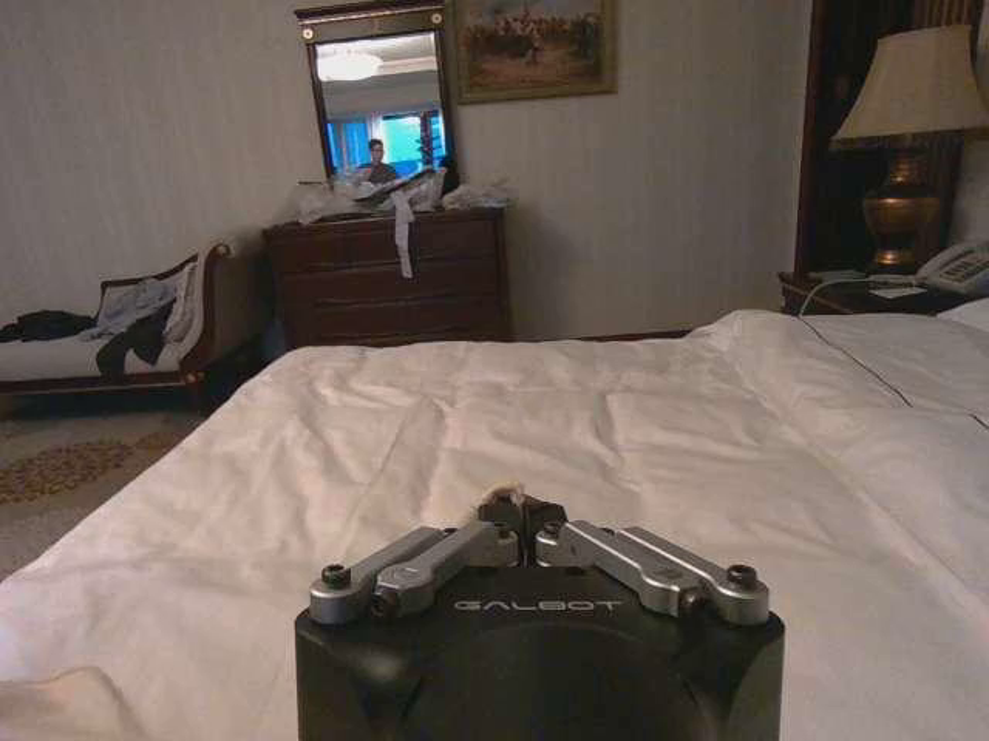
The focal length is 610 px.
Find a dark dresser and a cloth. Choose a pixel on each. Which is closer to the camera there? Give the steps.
Dark dresser: at (342, 289), depth ≈ 300.8 cm
Cloth: at (39, 324), depth ≈ 348.2 cm
Compare the depths: 300.8 < 348.2
Answer: dark dresser
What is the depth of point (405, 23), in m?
3.030
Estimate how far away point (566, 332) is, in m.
3.536
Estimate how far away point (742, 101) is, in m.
3.116
